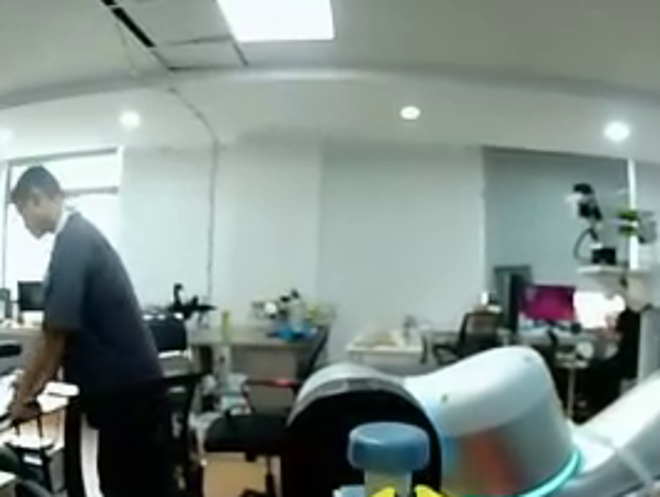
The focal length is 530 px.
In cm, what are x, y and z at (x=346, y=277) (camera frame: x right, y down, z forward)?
(15.0, 26.7, 491.2)

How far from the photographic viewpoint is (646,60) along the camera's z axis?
2871 millimetres

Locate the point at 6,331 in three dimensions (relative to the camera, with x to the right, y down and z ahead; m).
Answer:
(-3.182, 0.713, 4.390)

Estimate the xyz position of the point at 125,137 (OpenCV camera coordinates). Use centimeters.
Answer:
(-199.5, -108.5, 477.1)

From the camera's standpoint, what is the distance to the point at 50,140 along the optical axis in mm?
4625

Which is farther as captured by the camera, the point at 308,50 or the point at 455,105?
the point at 455,105

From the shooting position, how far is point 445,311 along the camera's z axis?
4869mm

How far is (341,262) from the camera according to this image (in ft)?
16.180

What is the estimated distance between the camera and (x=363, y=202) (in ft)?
16.394

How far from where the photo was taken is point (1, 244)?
5229 mm

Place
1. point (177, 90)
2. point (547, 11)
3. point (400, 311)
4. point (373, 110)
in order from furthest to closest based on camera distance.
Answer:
point (400, 311), point (373, 110), point (177, 90), point (547, 11)

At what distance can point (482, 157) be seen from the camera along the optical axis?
5044 mm

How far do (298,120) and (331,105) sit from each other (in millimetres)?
484

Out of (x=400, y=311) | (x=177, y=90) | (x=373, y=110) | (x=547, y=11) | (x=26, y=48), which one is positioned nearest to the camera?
(x=547, y=11)

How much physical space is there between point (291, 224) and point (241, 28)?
2376mm

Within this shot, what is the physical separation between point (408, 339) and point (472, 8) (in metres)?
2.154

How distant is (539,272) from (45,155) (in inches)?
212.04

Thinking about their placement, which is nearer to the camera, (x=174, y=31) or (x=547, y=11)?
(x=547, y=11)

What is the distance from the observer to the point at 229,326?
12.724ft

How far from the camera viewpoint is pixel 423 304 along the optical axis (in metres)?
4.875

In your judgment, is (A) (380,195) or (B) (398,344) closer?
(B) (398,344)

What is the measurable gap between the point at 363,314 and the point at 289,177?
4.849 ft

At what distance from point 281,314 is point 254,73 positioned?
1.696 meters
